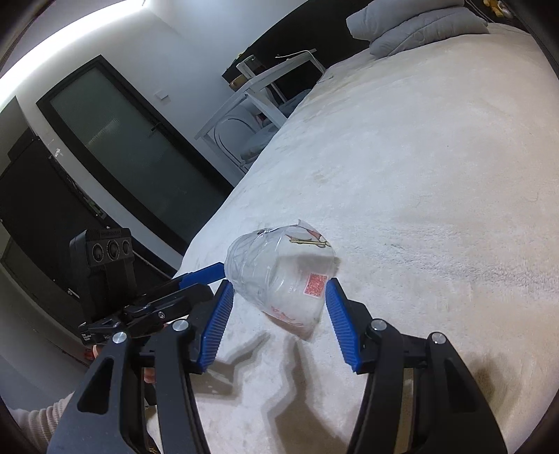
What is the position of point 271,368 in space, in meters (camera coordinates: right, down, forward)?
(-0.005, 0.122, 0.164)

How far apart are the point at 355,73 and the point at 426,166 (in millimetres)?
761

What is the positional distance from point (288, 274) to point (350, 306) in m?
0.06

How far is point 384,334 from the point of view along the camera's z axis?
0.07m

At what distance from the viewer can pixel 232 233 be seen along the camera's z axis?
38.0cm

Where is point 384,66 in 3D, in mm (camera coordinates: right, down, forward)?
(382, -590, 519)

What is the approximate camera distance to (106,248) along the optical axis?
0.16 m

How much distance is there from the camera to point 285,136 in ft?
1.91

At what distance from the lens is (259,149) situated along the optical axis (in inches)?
48.77

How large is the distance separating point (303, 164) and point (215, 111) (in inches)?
68.34

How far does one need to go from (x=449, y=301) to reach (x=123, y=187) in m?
1.59

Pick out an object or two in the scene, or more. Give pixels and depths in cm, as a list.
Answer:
- cup (280, 276): 14.7 cm

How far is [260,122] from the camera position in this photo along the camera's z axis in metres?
1.69

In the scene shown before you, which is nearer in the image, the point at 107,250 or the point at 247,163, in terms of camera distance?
the point at 107,250

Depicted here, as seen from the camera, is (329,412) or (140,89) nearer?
(329,412)

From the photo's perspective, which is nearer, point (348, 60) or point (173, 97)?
point (348, 60)

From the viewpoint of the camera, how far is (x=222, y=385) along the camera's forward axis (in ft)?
0.59

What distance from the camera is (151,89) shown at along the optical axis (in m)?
1.24
